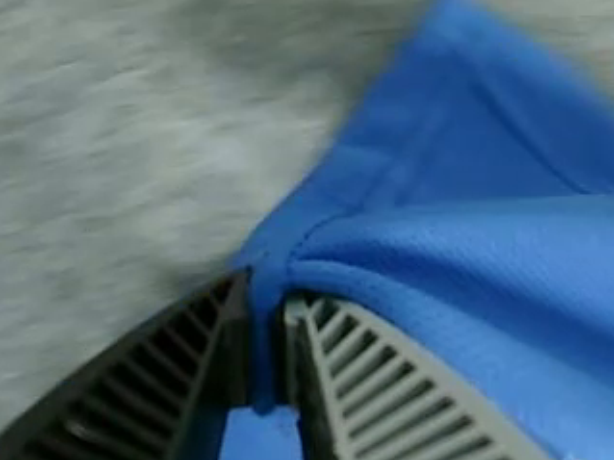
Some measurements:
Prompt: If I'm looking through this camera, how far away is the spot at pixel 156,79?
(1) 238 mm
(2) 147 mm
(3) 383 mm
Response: (1)

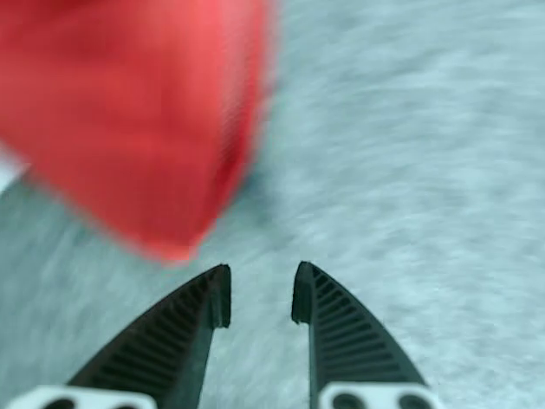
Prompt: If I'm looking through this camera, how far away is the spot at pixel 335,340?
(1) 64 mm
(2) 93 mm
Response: (2)

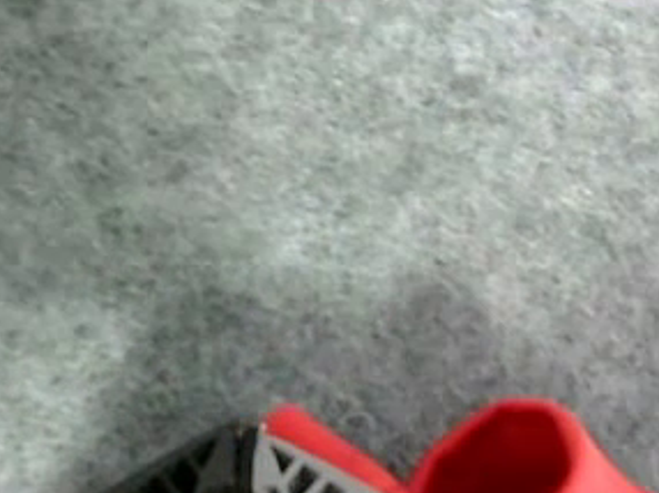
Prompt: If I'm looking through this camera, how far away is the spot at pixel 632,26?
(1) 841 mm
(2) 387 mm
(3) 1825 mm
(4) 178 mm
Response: (4)

